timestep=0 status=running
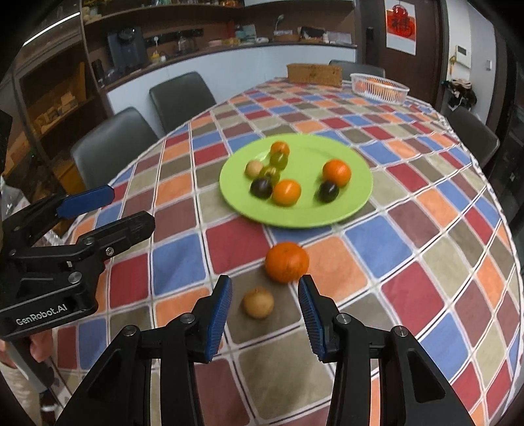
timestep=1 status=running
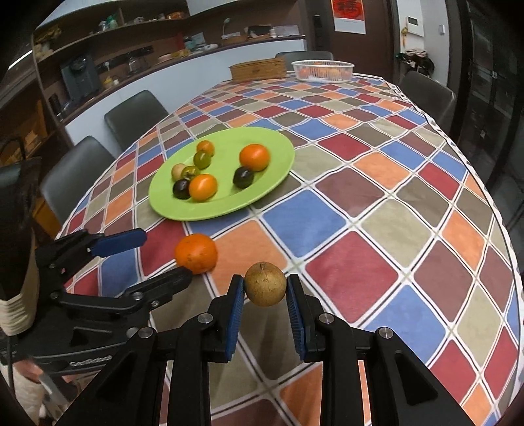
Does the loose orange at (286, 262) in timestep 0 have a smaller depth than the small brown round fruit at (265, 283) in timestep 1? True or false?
False.
